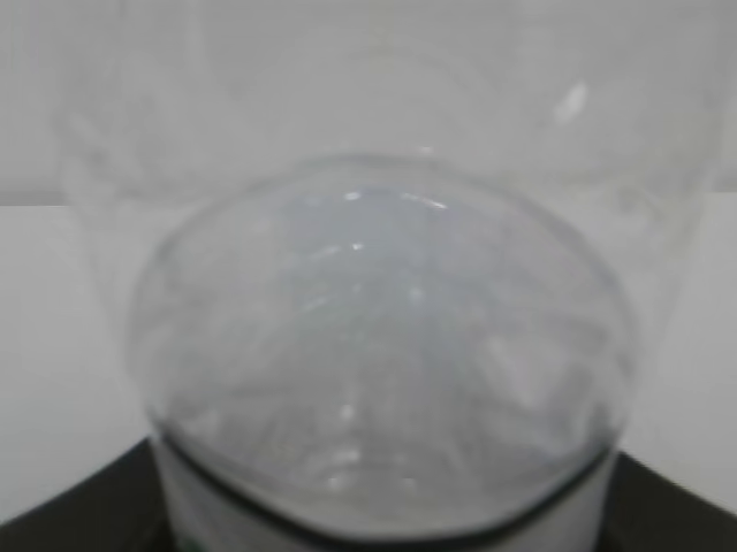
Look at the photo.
- Need to know the nearer one: the spot at (14, 238) or the spot at (32, 459). Answer in a sentence.
- The nearer one is the spot at (32, 459).
- Please report the distance between the lens and the spot at (39, 78). (in centimeters) Tell me briefly.
- Roughly 32.0 cm from the viewpoint.
- how far between the spot at (348, 160) and the spot at (369, 146)
(in centimeters) Answer in a sentence.
- My estimate is 1.6 cm.
- Range to the spot at (348, 160) in centimeters? Tell me briefly.
- Somewhere near 34.4 cm.
- How much is the distance from the spot at (471, 154) to the spot at (39, 78) in centimeters? Tell me briefly.
- 25.0 cm or so.
- Find the distance between the spot at (600, 158) and the spot at (14, 238). (in centimeters) Answer in a sentence.
- My estimate is 34.7 cm.
- Let me know the depth of the spot at (471, 154). (in centimeters) Answer in a sentence.
- The depth is 33.9 cm.
- If I'm looking through this camera, how far away is the spot at (369, 146) in centimeters? Tell me briefly.
- Somewhere near 33.9 cm.
